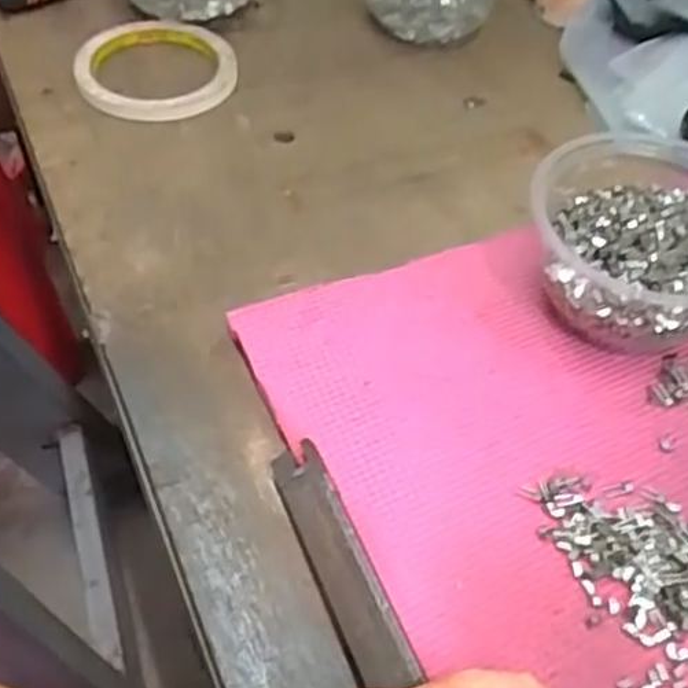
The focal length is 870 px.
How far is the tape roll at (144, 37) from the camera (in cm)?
56.0
